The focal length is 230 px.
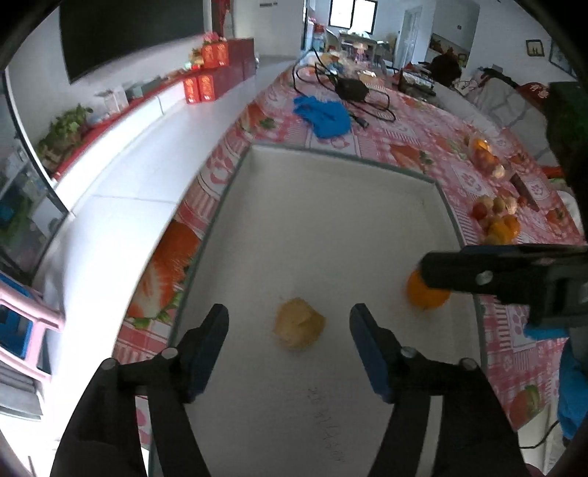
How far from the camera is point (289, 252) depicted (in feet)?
0.58

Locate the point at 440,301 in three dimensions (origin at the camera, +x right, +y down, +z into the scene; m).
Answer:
(0.107, 0.036, 0.130)

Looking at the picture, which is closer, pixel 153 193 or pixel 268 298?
pixel 268 298

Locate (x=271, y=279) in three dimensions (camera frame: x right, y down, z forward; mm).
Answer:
(-12, 21, 163)

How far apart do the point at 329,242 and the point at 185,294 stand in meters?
0.12

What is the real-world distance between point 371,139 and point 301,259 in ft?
0.81

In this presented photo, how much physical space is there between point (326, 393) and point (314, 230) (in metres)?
0.13

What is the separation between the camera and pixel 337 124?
0.967 ft

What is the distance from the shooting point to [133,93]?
3.642 ft

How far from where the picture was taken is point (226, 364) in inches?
5.03

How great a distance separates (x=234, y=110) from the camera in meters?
1.56

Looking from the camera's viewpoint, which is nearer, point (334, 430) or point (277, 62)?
point (334, 430)

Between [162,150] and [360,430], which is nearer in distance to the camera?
[360,430]

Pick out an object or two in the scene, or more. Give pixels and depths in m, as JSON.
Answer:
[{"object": "white shallow tray", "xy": [331, 191], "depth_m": 0.219}, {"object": "orange", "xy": [426, 295], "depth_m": 0.132}, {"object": "blue cloth", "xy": [323, 116], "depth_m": 0.311}, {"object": "tan lumpy fruit", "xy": [298, 323], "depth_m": 0.122}]

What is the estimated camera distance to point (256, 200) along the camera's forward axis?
20.6cm

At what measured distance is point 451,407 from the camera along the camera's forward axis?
4.6 cm

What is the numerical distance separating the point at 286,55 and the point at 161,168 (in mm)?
4268

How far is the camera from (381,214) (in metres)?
0.21
